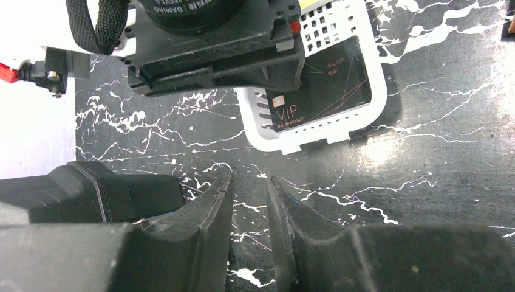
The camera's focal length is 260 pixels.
the dark card range from camera - 8.1 inches.
the white basket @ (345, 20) z-depth - 8.3 inches.
the white basket left/right of gripper - Right.
the dark card side-to-side offset from the fingertips - 2.6 inches right.
